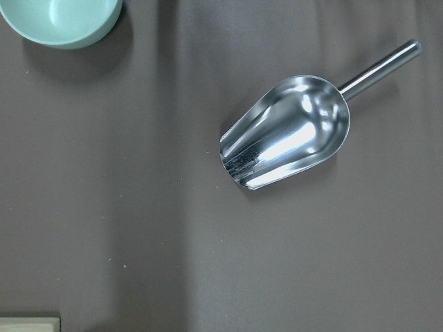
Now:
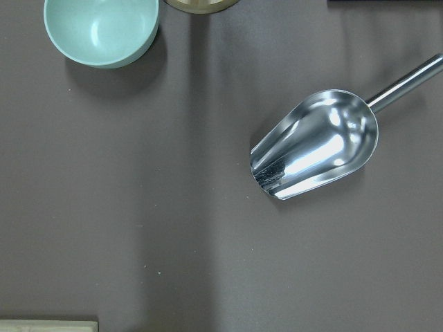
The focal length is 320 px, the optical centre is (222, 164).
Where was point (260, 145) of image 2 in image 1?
[230, 132]
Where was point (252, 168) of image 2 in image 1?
[223, 156]
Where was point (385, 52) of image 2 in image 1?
[359, 38]
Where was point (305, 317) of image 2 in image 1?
[276, 308]
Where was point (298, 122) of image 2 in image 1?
[270, 108]
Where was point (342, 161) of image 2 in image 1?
[314, 149]
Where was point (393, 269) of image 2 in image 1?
[364, 258]
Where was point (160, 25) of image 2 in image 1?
[125, 3]
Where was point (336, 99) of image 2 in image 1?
[308, 86]
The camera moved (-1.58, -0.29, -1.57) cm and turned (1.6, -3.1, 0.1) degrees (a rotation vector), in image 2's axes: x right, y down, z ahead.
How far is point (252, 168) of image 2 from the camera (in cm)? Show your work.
In image 1: (223, 156)
Lens distortion: small
With the camera's turn undone = (223, 156) rotated by (-1.6, 3.1, -0.1) degrees = (240, 165)
Disparity in x = 240 − 252 = -12 px
Pixels from centre = 240 − 222 = 18 px
Depth = (focal length × move right − pixels from centre × move ahead) ÷ disparity = (320 × (-1.58) − 18 × (-1.57)) ÷ (-12) = (-505.6 − (-28.26)) ÷ (-12) = -477.34 ÷ (-12) = 39.8 cm
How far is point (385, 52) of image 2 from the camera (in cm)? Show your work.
In image 1: (359, 38)
Lens distortion: small
With the camera's turn undone = (359, 38) rotated by (-1.6, 3.1, -0.1) degrees = (378, 45)
Disparity in x = 378 − 385 = -7 px, too small to triangulate
Depth ≈ 40.1 cm
